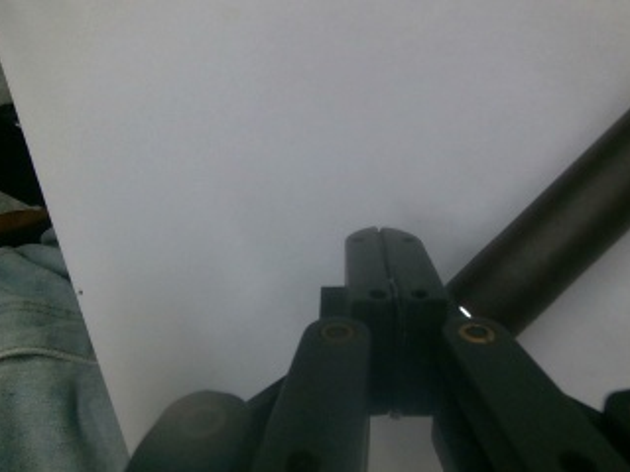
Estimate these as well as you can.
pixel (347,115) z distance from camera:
13.1 centimeters.
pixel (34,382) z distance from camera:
24.0 centimeters.
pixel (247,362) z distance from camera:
12.7 centimeters.
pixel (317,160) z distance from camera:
13.2 centimeters.
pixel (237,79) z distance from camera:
15.0 centimeters.
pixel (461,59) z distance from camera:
12.0 centimeters.
